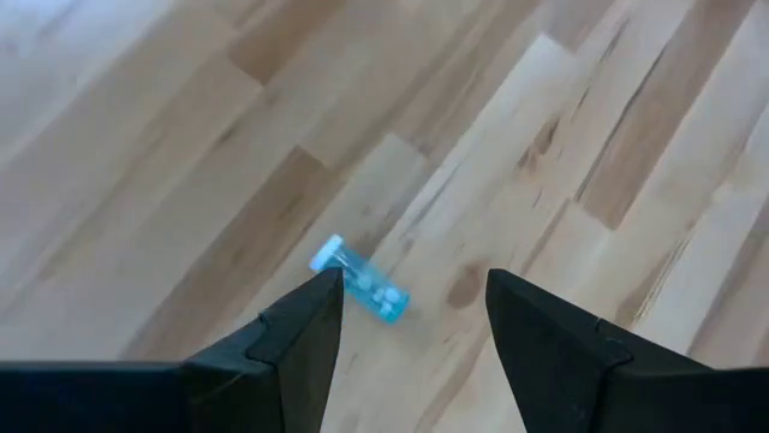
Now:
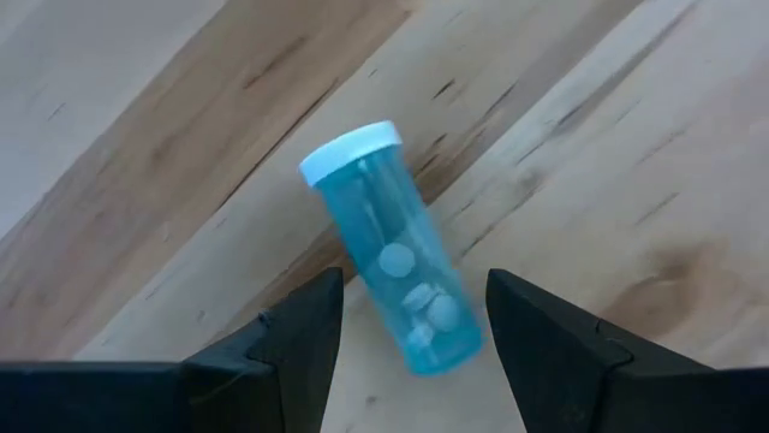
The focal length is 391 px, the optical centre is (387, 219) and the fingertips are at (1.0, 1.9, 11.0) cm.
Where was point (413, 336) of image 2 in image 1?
[382, 309]
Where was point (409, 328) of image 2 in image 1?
[379, 307]
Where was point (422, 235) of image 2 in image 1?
[370, 272]
